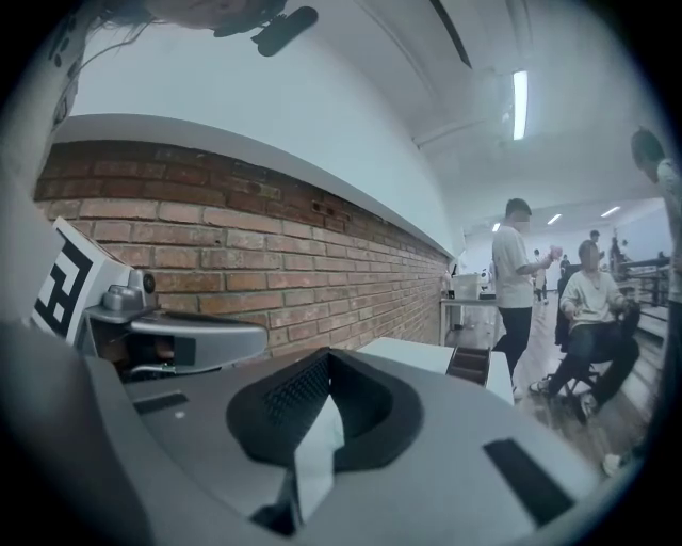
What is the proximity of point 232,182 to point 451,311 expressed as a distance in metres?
3.40

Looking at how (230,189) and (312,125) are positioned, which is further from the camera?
(312,125)

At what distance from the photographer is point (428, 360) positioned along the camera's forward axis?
0.51 meters

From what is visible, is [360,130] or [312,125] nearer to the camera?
[312,125]

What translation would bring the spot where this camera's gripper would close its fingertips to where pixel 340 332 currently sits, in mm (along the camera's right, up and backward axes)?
(29, -190, -533)

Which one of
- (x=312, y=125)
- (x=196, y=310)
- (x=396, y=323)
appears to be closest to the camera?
(x=196, y=310)

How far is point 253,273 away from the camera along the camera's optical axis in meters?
0.43

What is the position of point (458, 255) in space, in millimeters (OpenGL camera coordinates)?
(2346, 341, -2604)

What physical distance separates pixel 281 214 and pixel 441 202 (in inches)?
104.46

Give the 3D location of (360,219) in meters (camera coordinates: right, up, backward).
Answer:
(0.131, 0.278, -0.793)

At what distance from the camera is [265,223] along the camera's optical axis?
0.46m

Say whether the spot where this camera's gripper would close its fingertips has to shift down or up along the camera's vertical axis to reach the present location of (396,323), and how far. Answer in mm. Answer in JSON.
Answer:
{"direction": "down", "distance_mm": 277}

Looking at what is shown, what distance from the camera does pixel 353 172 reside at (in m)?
0.56

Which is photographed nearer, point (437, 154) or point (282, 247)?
point (282, 247)

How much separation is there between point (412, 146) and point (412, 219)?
3.770 ft

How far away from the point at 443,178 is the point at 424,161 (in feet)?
3.84

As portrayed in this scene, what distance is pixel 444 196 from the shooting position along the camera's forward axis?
2.57 metres

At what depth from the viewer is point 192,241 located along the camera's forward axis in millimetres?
318

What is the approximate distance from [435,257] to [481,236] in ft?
8.14

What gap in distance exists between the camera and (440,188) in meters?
2.36

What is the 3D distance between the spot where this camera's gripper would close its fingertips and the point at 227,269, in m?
0.39

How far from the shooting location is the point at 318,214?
60.6 centimetres

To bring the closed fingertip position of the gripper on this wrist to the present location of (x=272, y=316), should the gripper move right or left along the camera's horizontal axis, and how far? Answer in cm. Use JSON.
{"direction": "left", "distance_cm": 18.0}

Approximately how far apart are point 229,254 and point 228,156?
28.3cm

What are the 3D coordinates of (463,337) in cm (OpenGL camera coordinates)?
(210.7, -105.8, -213.6)

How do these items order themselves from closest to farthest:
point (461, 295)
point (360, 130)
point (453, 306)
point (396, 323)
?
point (360, 130) < point (396, 323) < point (461, 295) < point (453, 306)

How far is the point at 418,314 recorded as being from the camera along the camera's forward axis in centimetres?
128.3
